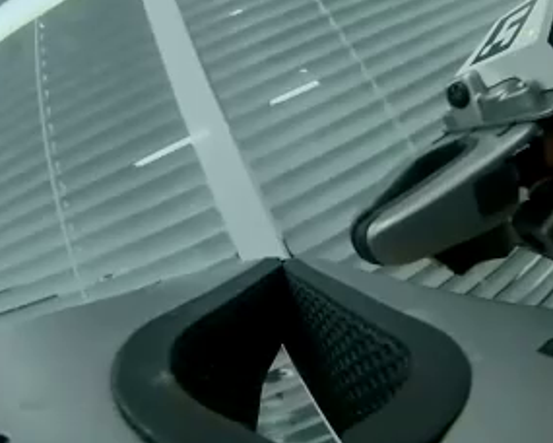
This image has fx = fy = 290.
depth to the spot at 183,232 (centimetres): 23.8
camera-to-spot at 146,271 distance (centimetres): 24.1
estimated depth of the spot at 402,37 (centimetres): 23.5
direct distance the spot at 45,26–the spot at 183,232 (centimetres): 30.6
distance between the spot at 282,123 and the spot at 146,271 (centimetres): 16.8
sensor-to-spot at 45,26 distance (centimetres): 24.0
